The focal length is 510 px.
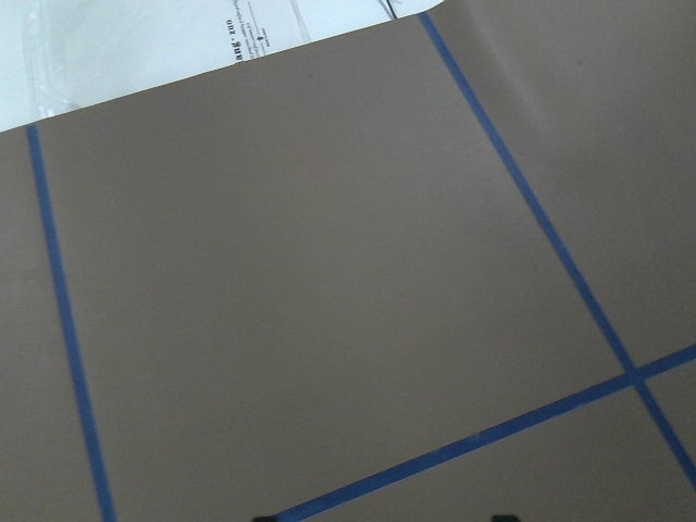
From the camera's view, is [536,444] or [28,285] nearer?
[536,444]

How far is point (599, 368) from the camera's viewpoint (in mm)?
387

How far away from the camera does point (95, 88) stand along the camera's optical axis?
1.787 ft

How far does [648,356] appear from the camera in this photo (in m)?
0.390

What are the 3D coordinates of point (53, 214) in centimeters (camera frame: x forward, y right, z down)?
(43.9, -25.6, -4.3)

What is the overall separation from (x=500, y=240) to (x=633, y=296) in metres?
0.113

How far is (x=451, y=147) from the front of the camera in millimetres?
461

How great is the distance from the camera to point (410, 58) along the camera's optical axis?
1.637ft

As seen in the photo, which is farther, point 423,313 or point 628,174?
point 628,174

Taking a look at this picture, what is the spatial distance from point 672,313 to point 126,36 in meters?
0.620

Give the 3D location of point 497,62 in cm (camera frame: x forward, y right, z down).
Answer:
(49.6, 14.6, -19.8)

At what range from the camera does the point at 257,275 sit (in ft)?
1.369

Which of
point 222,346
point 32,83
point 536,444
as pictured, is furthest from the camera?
point 32,83

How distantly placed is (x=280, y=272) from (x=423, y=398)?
5.98 inches

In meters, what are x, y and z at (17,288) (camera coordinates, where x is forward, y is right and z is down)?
(0.415, -0.272, 0.020)

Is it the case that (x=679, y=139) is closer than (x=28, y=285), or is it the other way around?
(x=28, y=285)

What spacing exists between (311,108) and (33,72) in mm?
325

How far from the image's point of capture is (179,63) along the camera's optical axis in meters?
0.574

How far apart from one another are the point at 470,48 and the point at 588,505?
414 mm

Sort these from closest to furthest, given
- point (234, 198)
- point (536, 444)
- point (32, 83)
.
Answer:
point (536, 444)
point (234, 198)
point (32, 83)

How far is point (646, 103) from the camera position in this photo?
0.478 metres

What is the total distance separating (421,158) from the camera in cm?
45.7

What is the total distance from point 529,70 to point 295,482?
0.426m
